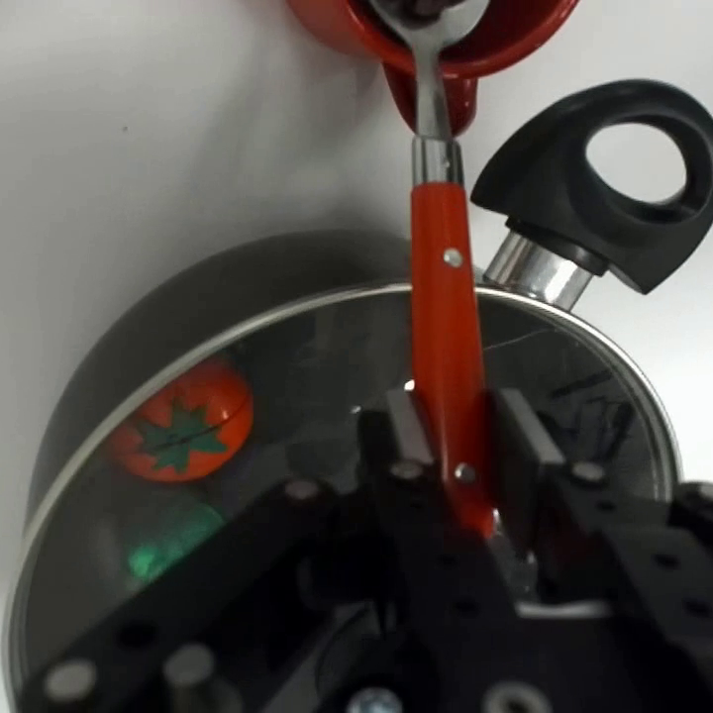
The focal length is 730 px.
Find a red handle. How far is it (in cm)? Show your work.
Location: (447, 350)
Endpoints: (413, 363), (481, 357)
Size in pixels = √((481 − 413)² + (363 − 357)²) = 68 px
Physical size ≈ 1.6 cm
Depth = focal length × physical size ÷ size in pixels = 730 × 1.6 ÷ 68 = 17.2 cm
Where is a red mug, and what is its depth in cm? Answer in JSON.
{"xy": [477, 50], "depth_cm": 22.3}
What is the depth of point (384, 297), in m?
0.236
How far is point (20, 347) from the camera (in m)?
0.296
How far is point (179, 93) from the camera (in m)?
0.276
